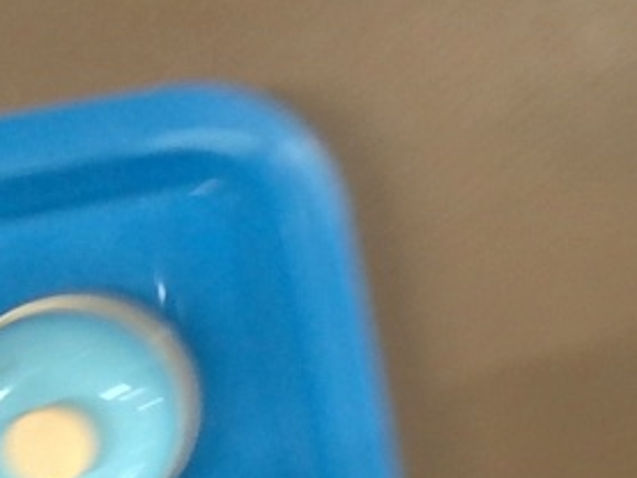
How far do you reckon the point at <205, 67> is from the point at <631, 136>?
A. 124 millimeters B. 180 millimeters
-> A. 124 millimeters
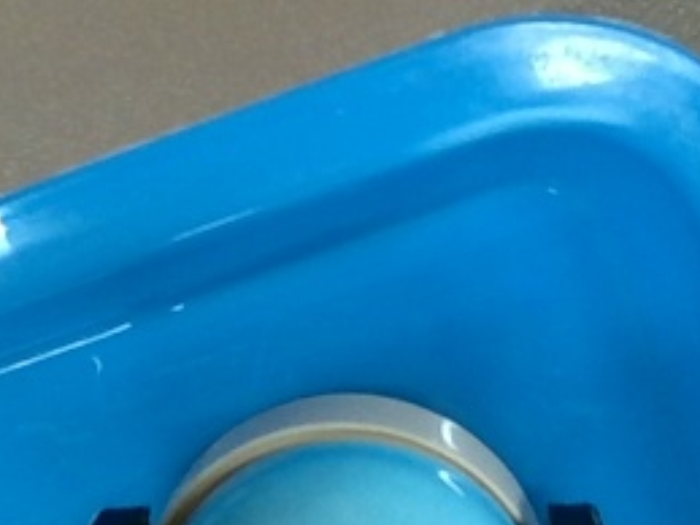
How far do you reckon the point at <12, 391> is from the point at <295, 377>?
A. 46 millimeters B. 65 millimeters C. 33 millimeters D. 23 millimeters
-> A. 46 millimeters
